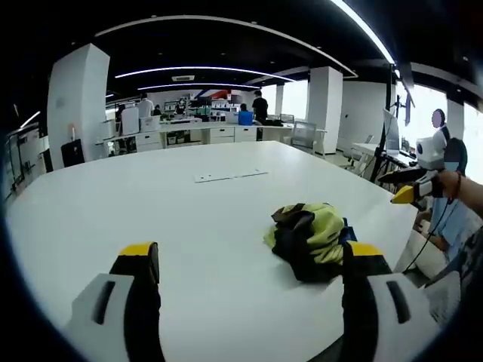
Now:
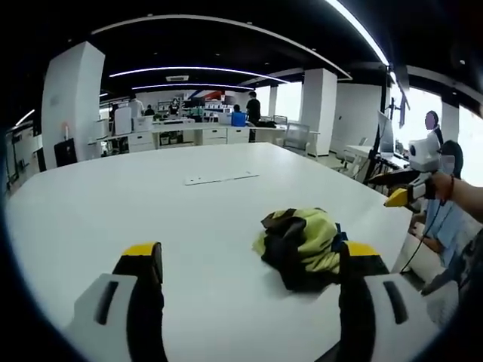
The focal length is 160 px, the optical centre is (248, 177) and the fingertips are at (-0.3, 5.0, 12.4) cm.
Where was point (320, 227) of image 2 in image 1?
[327, 220]
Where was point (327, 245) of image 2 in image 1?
[335, 238]
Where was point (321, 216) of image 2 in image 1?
[329, 210]
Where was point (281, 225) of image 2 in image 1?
[291, 219]
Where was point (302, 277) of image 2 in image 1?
[311, 268]
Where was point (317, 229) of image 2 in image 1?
[324, 222]
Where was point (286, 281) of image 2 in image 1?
[296, 272]
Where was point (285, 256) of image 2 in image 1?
[295, 248]
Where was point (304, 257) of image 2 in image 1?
[313, 249]
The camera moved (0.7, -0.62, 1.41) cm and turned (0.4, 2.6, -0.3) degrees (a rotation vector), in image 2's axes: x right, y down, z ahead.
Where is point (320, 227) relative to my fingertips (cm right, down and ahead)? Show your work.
In image 1: (327, 220)
Lens distortion: too large to triangulate
Depth by eye ≈ 24.3 cm
Right of the camera ≈ 12.2 cm
Down from the camera ≈ 8.5 cm
Offset = (right, down, depth) − fingertips = (12.2, 8.5, 24.3) − (-0.3, 5.0, 12.4) = (12.5, 3.5, 11.9) cm
Between the fingers? no
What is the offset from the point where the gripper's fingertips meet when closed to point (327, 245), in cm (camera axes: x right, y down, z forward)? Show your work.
In image 1: (335, 238)
Lens distortion: too large to triangulate
Depth by eye ≈ 23.9 cm
Right of the camera ≈ 14.0 cm
Down from the camera ≈ 12.0 cm
Offset = (right, down, depth) − fingertips = (14.0, 12.0, 23.9) − (-0.3, 5.0, 12.4) = (14.3, 7.0, 11.5) cm
Between the fingers? no
